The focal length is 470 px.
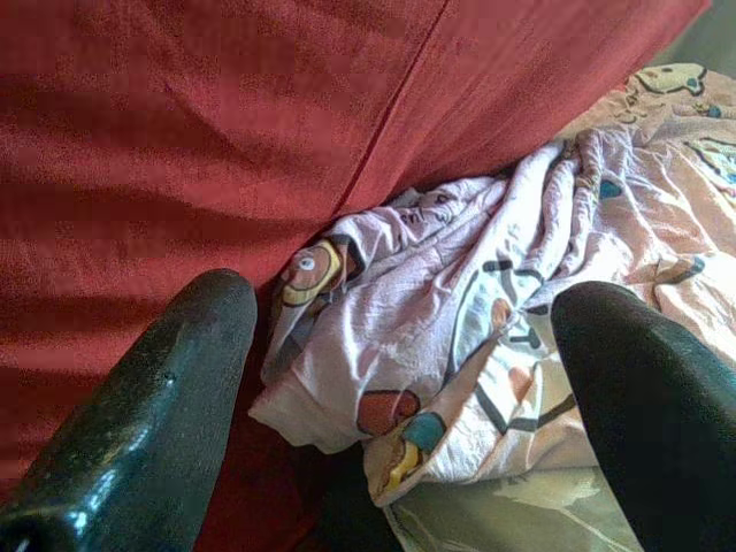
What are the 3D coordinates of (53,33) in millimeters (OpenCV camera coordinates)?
(-80, -62, 118)

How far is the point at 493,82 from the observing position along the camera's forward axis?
1.177ft

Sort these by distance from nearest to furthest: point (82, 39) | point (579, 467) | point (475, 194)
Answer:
1. point (82, 39)
2. point (579, 467)
3. point (475, 194)

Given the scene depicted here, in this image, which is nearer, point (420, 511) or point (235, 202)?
point (235, 202)

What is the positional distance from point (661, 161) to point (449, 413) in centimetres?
67.1

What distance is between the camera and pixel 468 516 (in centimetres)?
39.5

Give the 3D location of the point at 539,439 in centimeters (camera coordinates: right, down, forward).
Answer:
(13.9, 13.3, 37.0)

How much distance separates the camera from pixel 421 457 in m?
0.35

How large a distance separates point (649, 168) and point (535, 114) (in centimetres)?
38.1

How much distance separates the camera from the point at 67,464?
0.05 metres

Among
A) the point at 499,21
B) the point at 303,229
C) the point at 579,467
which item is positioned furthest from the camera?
the point at 579,467

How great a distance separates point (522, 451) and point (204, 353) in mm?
351

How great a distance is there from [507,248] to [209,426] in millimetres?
435

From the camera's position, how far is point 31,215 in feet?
0.51

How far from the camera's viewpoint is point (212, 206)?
0.21 m

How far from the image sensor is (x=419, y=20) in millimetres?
209

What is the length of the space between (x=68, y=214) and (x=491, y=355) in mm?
330

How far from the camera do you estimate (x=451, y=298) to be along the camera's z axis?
410mm

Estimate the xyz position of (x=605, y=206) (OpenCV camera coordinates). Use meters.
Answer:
(0.344, -0.099, 0.666)

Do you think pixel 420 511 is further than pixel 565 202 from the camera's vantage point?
No

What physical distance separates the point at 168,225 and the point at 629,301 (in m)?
0.18

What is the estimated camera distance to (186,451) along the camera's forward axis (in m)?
0.07

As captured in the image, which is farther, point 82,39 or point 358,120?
point 358,120
